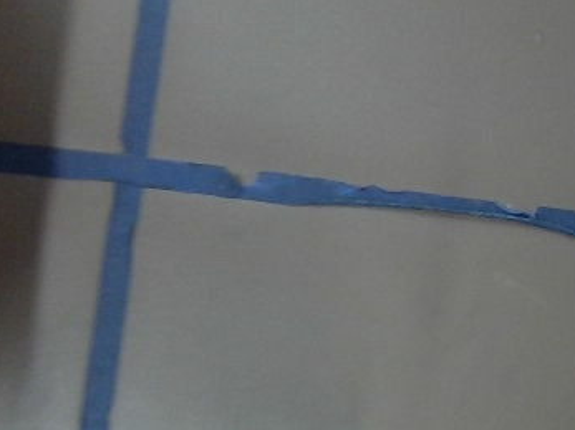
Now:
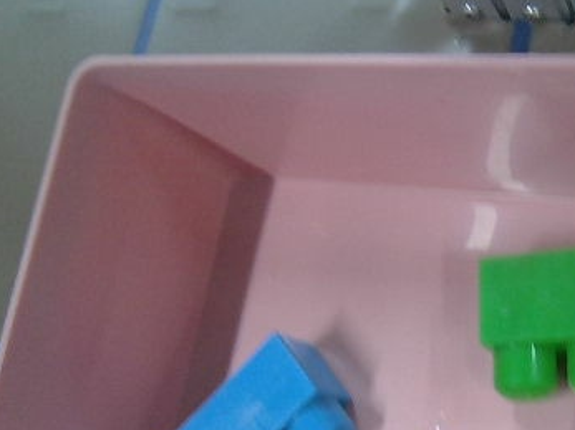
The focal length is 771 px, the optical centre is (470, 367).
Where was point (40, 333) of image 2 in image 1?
out of view
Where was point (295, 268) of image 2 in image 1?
out of view
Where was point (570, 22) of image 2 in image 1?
out of view
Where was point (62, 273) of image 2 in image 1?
out of view
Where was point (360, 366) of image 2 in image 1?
out of view
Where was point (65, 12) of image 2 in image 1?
out of view
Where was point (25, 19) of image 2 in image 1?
out of view
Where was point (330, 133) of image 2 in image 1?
out of view
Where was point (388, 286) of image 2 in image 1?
out of view
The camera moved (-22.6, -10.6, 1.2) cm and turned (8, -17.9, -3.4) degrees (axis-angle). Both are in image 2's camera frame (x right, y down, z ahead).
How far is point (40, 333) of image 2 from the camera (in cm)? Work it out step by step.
Match in image 1: out of view, so can't triangulate
Depth by eye ≈ 33.1 cm
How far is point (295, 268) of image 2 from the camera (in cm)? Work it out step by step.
Match in image 1: out of view, so can't triangulate
Depth by eye ≈ 39.6 cm
